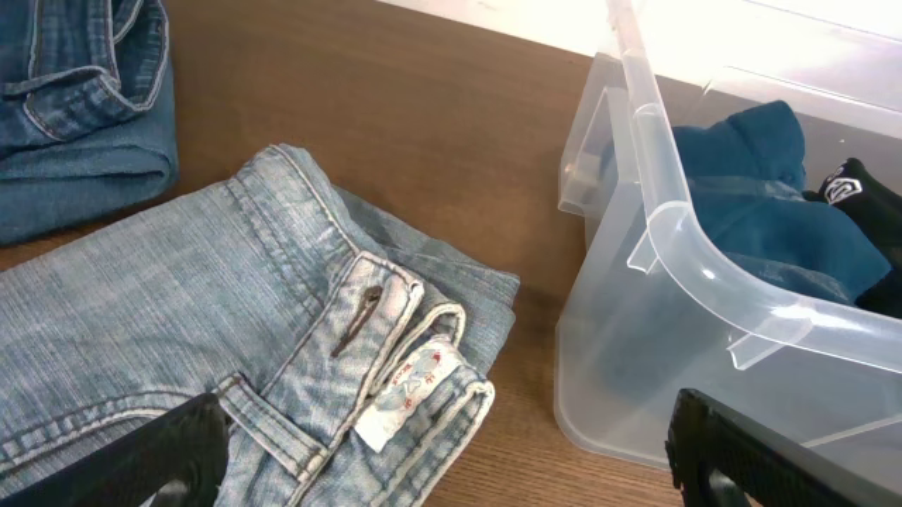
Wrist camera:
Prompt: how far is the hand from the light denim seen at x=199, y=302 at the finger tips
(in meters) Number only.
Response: 0.142

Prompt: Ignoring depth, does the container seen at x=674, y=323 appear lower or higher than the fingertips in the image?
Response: higher

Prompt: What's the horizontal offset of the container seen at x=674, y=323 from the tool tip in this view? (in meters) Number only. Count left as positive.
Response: -0.073

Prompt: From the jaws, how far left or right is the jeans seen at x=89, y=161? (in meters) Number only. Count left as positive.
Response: +0.187

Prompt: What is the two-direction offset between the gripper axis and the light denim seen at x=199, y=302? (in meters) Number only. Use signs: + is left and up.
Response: +0.105, -0.029

